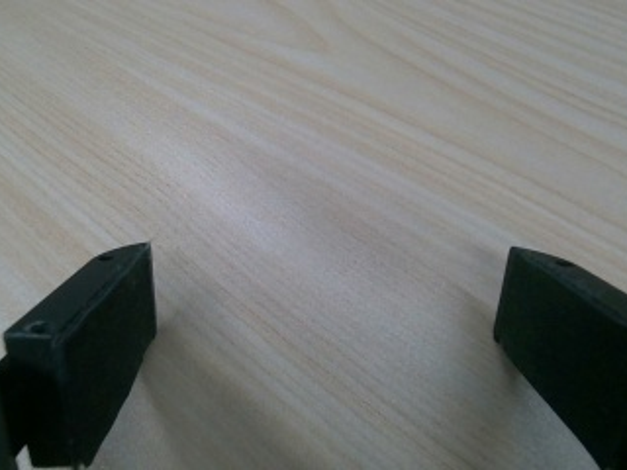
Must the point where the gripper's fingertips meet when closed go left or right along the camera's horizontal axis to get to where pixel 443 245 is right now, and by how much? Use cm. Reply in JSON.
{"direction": "right", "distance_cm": 3.4}

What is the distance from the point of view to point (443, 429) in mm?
95

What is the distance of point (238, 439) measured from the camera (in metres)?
0.091

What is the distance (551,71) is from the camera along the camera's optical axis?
0.502 ft

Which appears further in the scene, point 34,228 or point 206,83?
point 206,83

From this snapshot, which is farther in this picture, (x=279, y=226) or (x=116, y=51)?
(x=116, y=51)

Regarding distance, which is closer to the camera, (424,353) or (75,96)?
(424,353)

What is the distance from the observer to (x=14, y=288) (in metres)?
0.104

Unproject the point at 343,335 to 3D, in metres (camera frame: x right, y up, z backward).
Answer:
(0.007, -0.024, -0.104)

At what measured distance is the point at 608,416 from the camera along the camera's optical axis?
6.4cm

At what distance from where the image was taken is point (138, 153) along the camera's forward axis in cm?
12.7

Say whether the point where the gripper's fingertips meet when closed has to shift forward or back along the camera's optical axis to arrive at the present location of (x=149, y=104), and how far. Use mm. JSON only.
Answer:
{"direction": "forward", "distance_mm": 24}

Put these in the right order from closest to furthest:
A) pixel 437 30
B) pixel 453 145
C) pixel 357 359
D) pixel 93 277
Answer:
1. pixel 93 277
2. pixel 357 359
3. pixel 453 145
4. pixel 437 30

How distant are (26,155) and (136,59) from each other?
5.0 cm

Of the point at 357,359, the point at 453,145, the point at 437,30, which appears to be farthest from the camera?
the point at 437,30

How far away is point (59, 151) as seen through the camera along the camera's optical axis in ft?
0.411

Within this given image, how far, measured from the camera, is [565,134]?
0.456 ft

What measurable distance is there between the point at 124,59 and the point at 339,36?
0.078 metres

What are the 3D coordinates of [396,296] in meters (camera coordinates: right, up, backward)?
(0.021, -0.016, -0.110)

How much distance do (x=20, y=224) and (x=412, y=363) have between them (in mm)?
111

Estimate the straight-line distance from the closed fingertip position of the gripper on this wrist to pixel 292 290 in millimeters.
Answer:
11

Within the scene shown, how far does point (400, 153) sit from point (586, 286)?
71mm

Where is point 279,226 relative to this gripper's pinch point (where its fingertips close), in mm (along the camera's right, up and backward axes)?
(-10, 9, -5)

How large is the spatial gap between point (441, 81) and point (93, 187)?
0.118 m

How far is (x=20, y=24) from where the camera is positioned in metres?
0.153

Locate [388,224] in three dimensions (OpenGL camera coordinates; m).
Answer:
(0.021, 0.003, -0.120)

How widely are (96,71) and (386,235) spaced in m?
0.114
